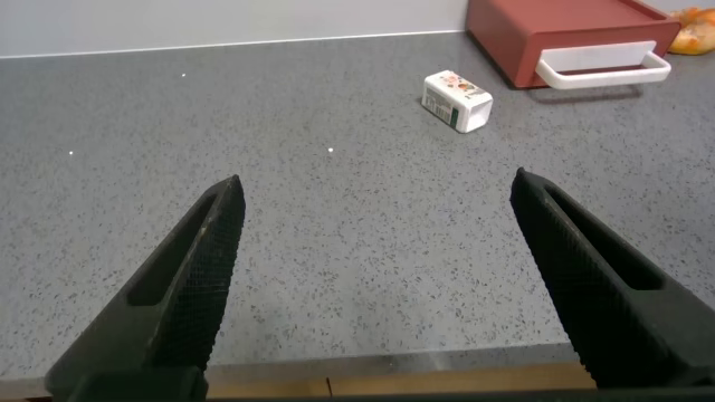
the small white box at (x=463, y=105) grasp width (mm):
53
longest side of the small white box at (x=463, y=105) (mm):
86
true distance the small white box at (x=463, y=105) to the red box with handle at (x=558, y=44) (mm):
166
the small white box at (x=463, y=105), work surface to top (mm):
42
